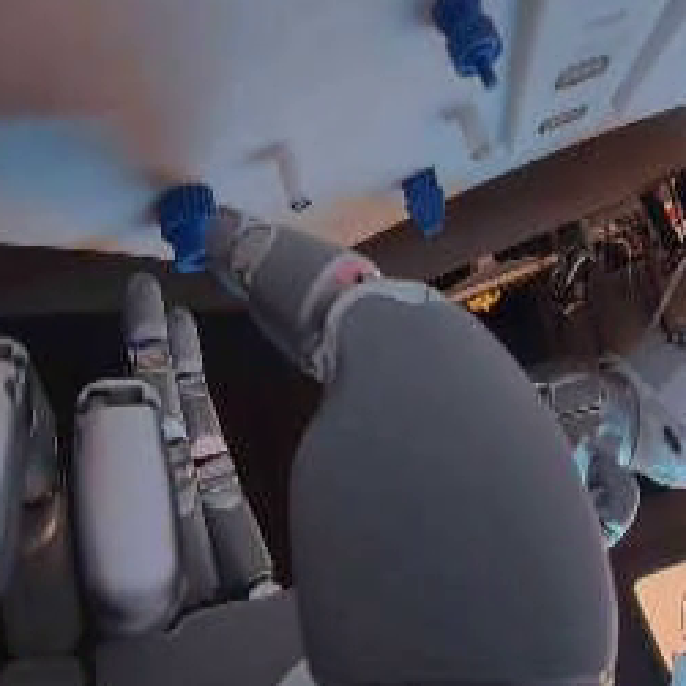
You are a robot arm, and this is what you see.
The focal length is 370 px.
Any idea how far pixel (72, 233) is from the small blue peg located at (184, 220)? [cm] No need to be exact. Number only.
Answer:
4
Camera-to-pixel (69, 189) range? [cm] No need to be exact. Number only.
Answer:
9
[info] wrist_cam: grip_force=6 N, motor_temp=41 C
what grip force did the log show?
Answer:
6 N
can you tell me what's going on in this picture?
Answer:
a grey robot hand is reaching toward a blue knob-like piece on a pale panel, with a few other blue pieces on the panel and some clutter in the dark background.
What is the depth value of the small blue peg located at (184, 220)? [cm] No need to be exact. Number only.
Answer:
11
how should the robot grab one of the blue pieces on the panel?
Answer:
pinch it gently by its sides
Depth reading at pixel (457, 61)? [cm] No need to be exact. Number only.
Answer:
9
